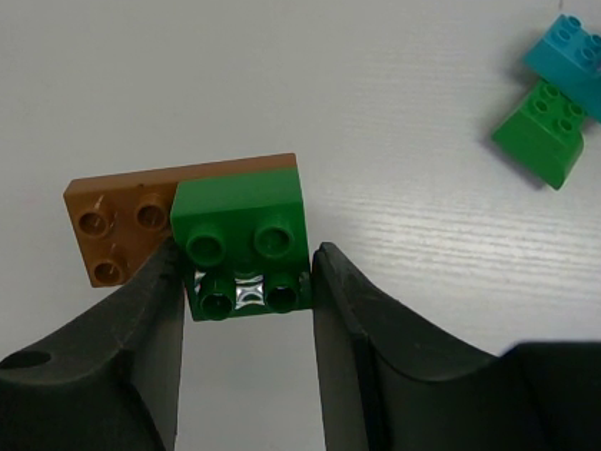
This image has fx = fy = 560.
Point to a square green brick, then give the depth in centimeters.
<243, 226>, 13 centimeters
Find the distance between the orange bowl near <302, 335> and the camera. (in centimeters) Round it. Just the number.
no orange bowl in this image
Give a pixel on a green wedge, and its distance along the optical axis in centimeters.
<538, 136>, 30 centimeters
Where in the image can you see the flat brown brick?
<123, 226>
